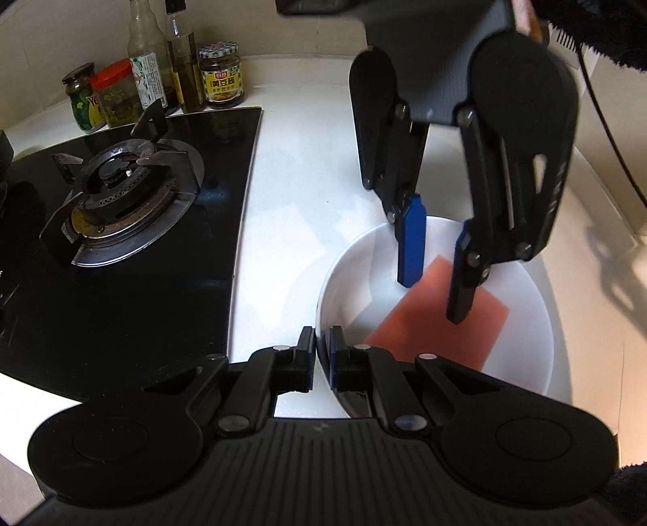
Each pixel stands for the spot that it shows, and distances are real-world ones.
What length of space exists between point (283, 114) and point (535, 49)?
393 millimetres

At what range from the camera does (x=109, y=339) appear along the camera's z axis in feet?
0.675

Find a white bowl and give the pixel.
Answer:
[348, 283]

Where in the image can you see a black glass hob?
[142,251]

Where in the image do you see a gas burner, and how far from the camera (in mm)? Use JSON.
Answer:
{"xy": [121, 194], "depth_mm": 246}

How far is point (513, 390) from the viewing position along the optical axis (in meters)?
0.065

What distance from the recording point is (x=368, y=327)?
0.719 feet

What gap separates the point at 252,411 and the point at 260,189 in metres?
0.281

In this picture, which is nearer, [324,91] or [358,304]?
[358,304]

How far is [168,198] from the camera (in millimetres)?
280

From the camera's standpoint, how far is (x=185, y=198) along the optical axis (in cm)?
28.9

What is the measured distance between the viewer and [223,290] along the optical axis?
9.49 inches

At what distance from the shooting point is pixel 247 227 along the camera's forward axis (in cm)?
28.6

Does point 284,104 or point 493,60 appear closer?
point 493,60

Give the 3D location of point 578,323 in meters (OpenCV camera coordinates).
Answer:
(0.283, 0.066, 0.244)

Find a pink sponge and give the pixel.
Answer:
(437, 324)

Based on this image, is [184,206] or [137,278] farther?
[184,206]

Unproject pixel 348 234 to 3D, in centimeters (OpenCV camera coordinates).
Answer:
(2.2, -2.9, 28.8)

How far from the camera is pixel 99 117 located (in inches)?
14.72

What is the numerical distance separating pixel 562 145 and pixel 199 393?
13.9 cm

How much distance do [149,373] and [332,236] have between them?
0.665 feet
